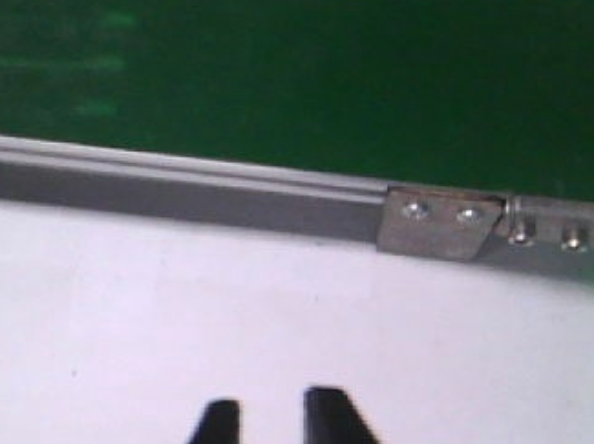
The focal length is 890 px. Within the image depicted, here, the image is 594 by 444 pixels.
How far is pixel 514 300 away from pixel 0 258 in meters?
0.185

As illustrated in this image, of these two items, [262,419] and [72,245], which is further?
[72,245]

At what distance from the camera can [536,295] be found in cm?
31.2

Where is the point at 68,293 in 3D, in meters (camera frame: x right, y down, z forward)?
(-0.083, 0.026, 0.323)

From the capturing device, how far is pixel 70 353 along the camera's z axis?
31.7 centimetres

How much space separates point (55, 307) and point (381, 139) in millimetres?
138

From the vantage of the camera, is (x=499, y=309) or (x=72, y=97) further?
(x=499, y=309)

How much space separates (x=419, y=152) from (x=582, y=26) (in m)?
0.064

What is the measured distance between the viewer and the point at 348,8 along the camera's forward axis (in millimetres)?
276

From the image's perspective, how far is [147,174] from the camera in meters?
0.266

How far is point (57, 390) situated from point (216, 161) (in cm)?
10.9

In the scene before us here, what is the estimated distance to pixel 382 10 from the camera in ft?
0.903

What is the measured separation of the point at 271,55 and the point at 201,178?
43 mm

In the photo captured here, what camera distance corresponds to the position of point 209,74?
0.271 meters

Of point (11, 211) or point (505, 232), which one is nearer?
point (505, 232)

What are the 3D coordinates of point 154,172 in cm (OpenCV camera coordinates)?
(-4.2, -1.5, 26.5)

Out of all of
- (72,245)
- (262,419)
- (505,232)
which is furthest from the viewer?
(72,245)

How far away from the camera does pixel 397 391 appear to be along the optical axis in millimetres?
306

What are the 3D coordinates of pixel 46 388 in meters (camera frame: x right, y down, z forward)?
(-0.088, 0.058, 0.313)

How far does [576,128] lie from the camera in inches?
10.37

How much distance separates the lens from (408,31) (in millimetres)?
273

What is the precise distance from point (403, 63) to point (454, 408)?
0.117 meters

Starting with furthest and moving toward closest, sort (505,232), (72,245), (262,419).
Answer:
1. (72,245)
2. (262,419)
3. (505,232)
